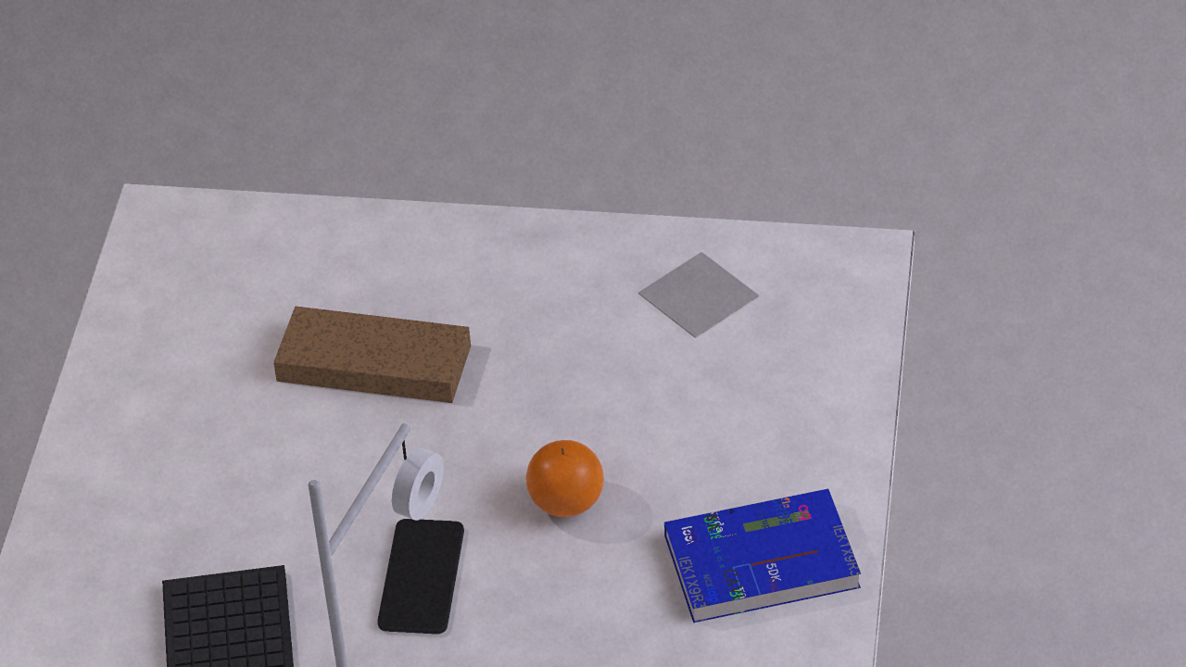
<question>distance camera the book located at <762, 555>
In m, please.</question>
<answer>I'd say 3.51 metres.</answer>
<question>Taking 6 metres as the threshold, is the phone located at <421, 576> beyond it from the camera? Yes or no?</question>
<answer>No</answer>
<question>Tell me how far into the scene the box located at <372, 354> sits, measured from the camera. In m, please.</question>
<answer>Close to 3.73 metres.</answer>
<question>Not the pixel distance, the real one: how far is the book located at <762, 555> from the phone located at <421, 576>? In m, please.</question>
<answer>That's roughly 0.36 metres.</answer>
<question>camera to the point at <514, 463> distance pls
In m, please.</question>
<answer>Roughly 3.65 metres.</answer>
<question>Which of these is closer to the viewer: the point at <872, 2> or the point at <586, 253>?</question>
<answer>That would be the point at <586, 253>.</answer>
